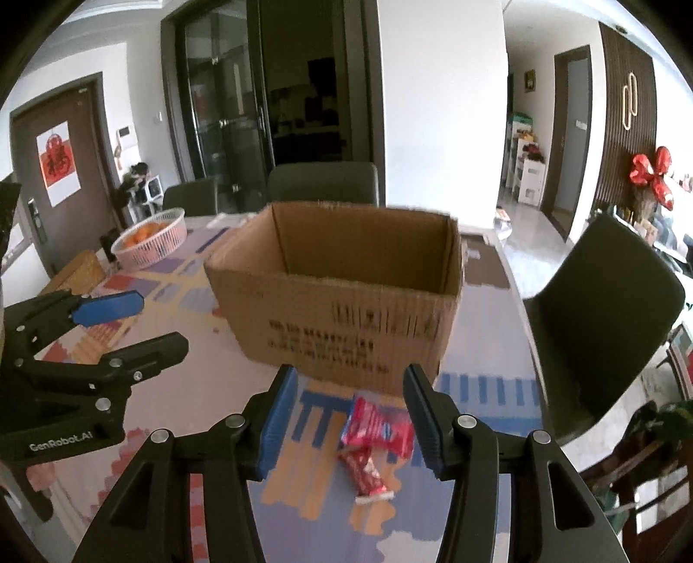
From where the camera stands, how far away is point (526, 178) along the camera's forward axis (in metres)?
2.543

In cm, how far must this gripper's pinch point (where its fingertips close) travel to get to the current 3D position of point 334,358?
12.9

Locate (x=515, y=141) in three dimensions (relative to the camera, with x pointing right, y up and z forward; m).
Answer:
(2.272, 2.156, 2.691)

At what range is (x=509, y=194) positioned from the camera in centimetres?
300.7

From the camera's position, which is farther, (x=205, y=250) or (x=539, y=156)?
(x=539, y=156)

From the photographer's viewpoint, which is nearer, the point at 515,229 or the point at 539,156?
the point at 515,229

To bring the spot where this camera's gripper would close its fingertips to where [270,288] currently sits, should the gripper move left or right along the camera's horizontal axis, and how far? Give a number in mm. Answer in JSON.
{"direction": "left", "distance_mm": 67}

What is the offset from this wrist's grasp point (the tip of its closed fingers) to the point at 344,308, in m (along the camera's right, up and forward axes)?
(-0.006, 0.029, 0.073)

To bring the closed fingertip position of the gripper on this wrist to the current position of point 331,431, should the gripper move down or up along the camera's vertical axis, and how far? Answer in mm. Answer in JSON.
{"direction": "down", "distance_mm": 100}

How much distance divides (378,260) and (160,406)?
34.9 centimetres

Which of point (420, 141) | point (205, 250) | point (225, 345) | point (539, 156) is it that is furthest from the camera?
point (539, 156)

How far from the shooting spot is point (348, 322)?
0.695 ft

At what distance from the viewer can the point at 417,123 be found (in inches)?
41.35

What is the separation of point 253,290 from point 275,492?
19.4 centimetres

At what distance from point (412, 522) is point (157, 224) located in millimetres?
895

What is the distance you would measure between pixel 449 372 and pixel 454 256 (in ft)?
0.470

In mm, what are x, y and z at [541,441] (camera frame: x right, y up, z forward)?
(57, -43, 56)

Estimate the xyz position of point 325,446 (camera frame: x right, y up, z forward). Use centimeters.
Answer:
(-2.5, -14.8, 23.7)

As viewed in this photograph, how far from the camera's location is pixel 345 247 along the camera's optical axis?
0.338 m

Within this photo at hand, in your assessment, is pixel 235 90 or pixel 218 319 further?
pixel 235 90

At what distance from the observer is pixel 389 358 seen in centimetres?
22.9

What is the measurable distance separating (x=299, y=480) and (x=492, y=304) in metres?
0.357

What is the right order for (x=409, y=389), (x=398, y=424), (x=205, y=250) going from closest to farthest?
(x=409, y=389)
(x=398, y=424)
(x=205, y=250)

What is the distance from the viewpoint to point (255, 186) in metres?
1.675

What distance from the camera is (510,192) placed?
10.120ft

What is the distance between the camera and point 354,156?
1.449 m

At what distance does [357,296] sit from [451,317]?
6.9 cm
